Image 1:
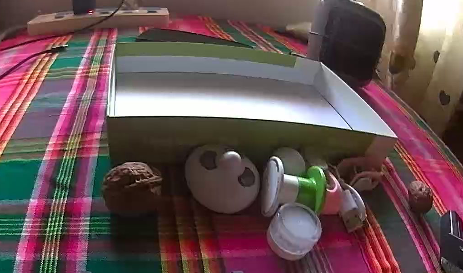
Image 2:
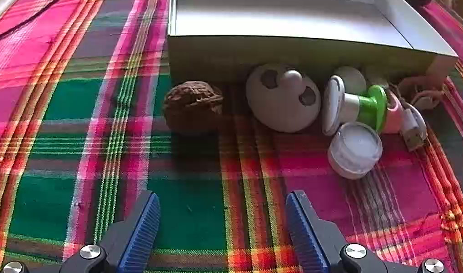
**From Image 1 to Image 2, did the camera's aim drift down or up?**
down

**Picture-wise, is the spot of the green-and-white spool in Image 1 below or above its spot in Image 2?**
below

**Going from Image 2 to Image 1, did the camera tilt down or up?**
up

